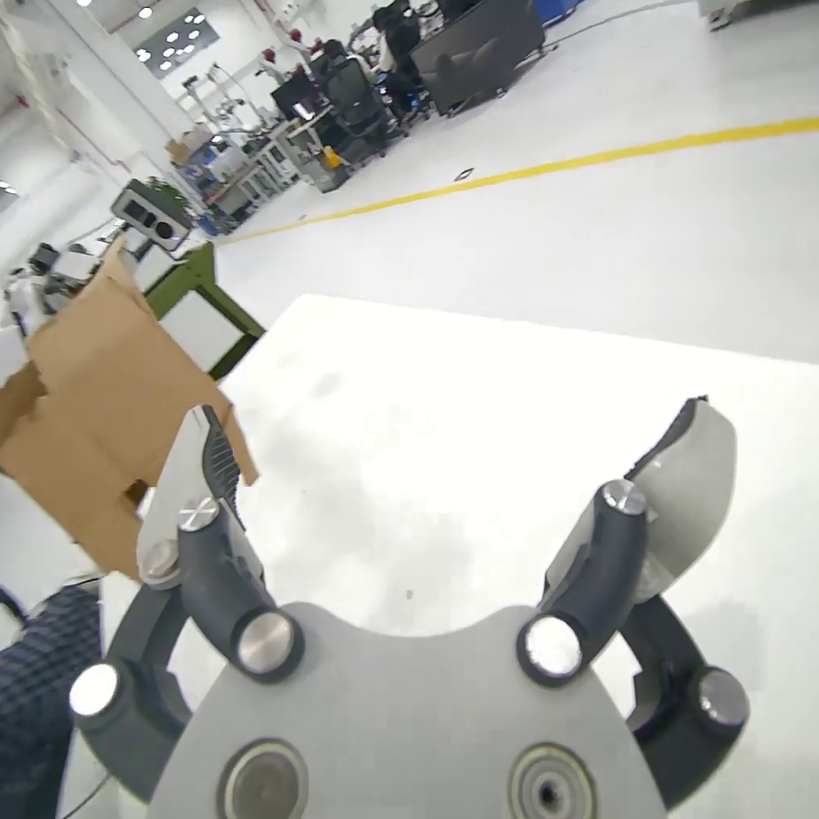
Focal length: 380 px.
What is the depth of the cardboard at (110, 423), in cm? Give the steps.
Physical size ≈ 14.1 cm
Opposite edges: (28, 493), (189, 357)
Size in pixels = √((189 - 28)² + (493 - 357)²) = 211 px
Depth = focal length × physical size / size in pixels = 380 × 14.1 / 211 = 25.4 cm
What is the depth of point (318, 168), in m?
3.301
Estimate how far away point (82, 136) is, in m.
4.377
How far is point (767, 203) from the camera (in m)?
1.054
